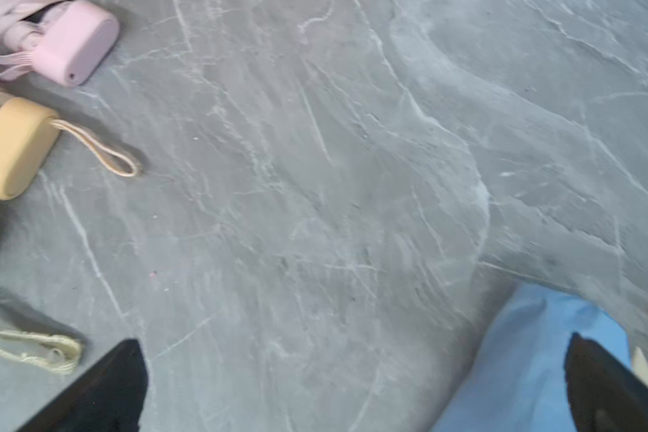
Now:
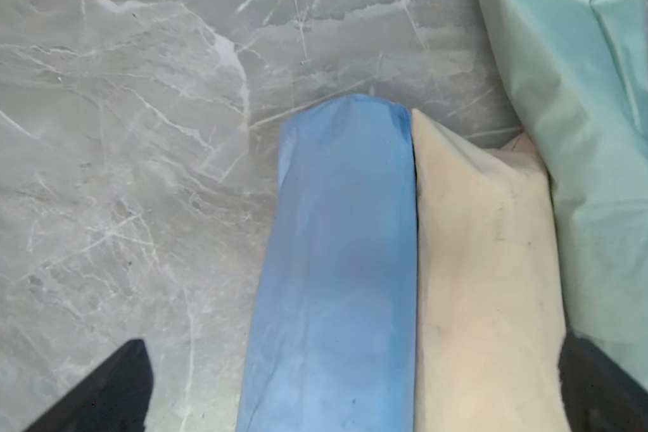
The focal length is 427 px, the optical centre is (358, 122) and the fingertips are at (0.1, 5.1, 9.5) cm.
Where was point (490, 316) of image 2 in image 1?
out of view
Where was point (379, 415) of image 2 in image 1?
out of view
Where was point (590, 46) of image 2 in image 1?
out of view
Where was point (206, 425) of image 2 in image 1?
out of view
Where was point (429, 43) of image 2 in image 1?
[627, 293]
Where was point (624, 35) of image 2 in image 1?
out of view
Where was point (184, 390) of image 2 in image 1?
[347, 429]
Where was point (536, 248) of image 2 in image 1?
out of view
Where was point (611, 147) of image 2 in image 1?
out of view
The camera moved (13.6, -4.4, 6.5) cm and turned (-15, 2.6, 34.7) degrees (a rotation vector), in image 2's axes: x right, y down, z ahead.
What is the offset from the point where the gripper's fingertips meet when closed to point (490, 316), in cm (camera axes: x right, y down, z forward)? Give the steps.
Match in image 1: out of view, so can't triangulate
Estimated depth ≈ 16.0 cm
Right of the camera ≈ 4.9 cm
Down from the camera ≈ 6.8 cm
From the fingertips = (right, down, depth) − fingertips = (4.9, 6.8, 16.0) − (0.1, 5.1, 9.5) = (4.8, 1.7, 6.5) cm
Would the fingertips close on that exact spot? no
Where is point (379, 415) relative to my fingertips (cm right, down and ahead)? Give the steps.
Match in image 1: out of view, so can't triangulate
Estimated depth ≈ 15.2 cm
Right of the camera ≈ 0.7 cm
Down from the camera ≈ 9.7 cm
From the fingertips = (right, down, depth) − fingertips = (0.7, 9.7, 15.2) − (0.1, 5.1, 9.5) = (0.6, 4.6, 5.7) cm
Would the fingertips close on that exact spot? no
